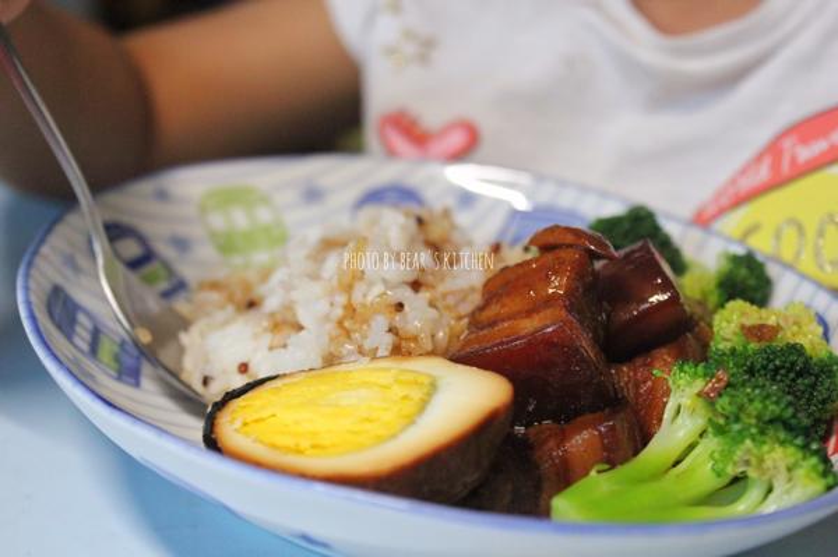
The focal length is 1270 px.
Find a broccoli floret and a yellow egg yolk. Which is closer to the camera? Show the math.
Broccoli floret: at (768, 327), depth ≈ 26.8 cm
Yellow egg yolk: at (333, 411), depth ≈ 22.5 cm
Depths: 22.5 < 26.8
Answer: yellow egg yolk
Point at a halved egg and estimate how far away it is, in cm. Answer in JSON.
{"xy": [372, 423], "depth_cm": 22.1}
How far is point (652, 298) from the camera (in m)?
0.261
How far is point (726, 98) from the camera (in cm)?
38.4
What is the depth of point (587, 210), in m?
0.341
